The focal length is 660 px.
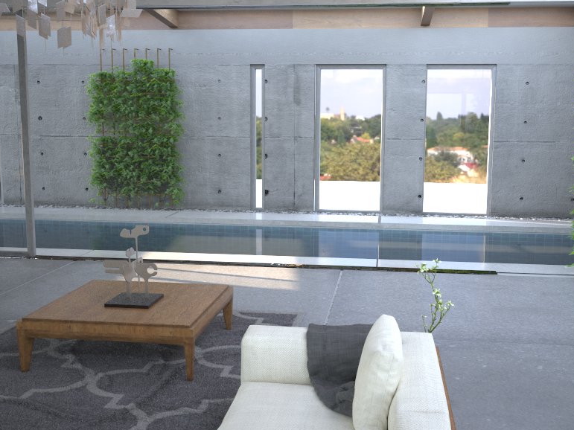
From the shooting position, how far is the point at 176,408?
3610mm

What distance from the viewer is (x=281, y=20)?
11.0 m

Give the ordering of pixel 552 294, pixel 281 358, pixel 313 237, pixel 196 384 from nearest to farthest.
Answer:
pixel 281 358
pixel 196 384
pixel 552 294
pixel 313 237

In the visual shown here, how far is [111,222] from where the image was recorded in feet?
34.8

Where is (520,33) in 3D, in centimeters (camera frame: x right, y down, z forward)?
(372, -288, 1035)

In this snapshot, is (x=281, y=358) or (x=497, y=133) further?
(x=497, y=133)

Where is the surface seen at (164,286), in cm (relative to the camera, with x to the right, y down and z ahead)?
(-89, 53, 488)

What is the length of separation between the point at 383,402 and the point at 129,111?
972 cm

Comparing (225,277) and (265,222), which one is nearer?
(225,277)

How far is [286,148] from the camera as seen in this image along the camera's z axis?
1118 centimetres

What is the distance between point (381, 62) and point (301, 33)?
1.41 metres

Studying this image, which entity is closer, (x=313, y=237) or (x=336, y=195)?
(x=313, y=237)

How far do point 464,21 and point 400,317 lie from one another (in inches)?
270

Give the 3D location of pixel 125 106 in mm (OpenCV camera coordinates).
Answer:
(-2715, -1836, 11186)

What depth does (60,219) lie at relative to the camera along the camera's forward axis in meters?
10.9

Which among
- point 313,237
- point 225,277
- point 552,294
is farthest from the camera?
point 313,237

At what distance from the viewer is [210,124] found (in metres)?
11.3

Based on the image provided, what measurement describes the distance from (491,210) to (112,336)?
26.7 feet

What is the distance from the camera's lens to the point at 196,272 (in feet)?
22.5

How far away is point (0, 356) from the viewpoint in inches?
174

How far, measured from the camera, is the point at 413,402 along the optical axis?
2.49m

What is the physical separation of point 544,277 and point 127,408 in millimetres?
4676

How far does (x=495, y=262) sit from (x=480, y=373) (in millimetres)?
3727
